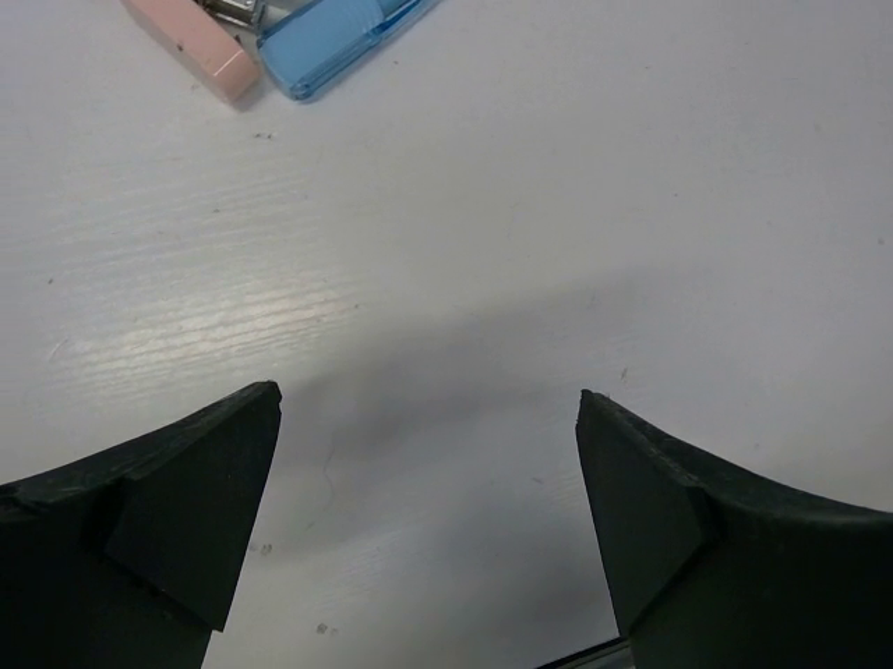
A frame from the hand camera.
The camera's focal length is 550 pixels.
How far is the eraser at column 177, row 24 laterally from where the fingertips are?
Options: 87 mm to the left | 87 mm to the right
87 mm to the left
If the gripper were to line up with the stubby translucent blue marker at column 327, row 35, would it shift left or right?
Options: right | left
left
